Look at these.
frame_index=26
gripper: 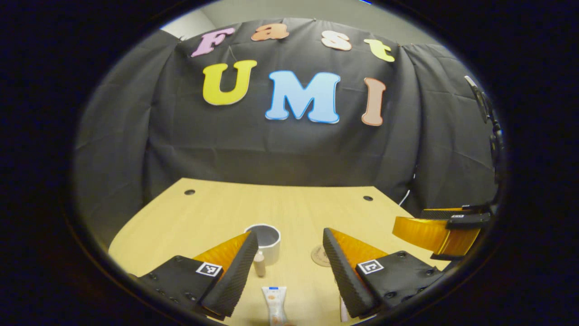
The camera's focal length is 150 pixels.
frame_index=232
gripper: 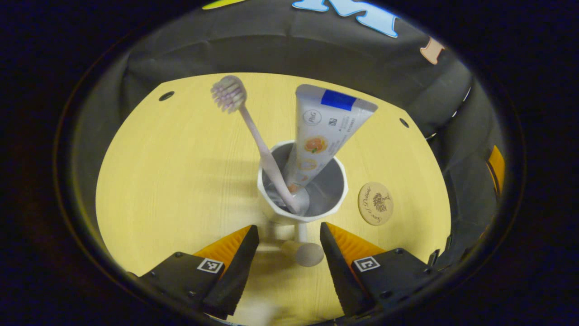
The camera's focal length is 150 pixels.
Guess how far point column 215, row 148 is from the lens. 0.239 metres
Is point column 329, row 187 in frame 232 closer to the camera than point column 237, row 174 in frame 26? yep
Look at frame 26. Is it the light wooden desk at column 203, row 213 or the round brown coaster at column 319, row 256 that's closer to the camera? the round brown coaster
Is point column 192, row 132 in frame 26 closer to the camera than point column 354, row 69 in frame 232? nope
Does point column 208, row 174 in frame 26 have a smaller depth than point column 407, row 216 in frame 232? nope
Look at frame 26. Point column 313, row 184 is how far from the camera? 0.798 metres
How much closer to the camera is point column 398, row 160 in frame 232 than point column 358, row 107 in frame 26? 0.316 metres
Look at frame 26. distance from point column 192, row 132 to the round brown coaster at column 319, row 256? 0.862 metres
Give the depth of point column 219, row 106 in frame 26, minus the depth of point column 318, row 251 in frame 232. 0.525 metres
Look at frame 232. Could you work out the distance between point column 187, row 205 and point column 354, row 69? 0.665 metres
